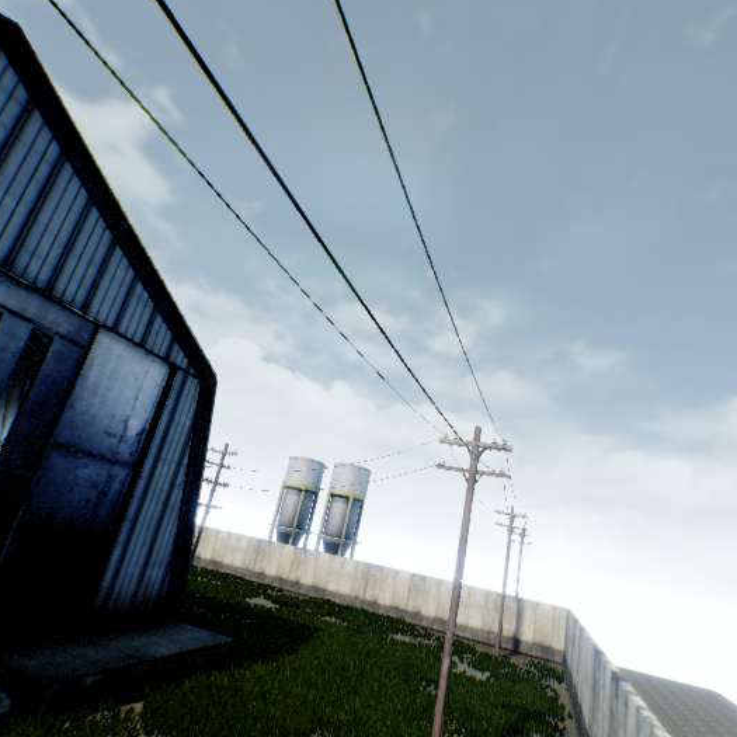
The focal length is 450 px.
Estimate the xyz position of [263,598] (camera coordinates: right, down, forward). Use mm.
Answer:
(-7829, 17439, 32895)

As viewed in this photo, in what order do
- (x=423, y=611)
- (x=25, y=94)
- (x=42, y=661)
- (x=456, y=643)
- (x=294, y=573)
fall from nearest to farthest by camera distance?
1. (x=42, y=661)
2. (x=25, y=94)
3. (x=456, y=643)
4. (x=423, y=611)
5. (x=294, y=573)

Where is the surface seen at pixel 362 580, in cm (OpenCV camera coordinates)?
(-40, 1798, 3652)

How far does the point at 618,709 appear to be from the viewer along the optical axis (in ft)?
32.1

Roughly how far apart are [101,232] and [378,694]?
65.5ft

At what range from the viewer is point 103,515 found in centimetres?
1694

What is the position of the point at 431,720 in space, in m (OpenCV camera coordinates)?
(2.29, 12.73, 15.13)

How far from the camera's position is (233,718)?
12579mm

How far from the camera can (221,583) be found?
34.6 m

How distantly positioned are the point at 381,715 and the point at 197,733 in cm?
615

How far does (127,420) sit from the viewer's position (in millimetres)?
17792

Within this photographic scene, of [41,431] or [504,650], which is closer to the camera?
[41,431]

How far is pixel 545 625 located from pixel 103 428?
31.2 metres

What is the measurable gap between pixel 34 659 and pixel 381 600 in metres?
26.9

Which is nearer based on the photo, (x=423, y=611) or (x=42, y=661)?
(x=42, y=661)

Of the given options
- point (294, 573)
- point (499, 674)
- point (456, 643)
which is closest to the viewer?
point (499, 674)

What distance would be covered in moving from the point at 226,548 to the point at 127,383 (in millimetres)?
29710

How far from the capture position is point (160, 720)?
11.7 metres

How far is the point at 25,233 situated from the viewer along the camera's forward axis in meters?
14.6

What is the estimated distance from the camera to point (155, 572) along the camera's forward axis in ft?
62.8

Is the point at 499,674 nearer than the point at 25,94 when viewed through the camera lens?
No

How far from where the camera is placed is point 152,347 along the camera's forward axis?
18.8 meters

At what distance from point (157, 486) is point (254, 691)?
8.99 meters
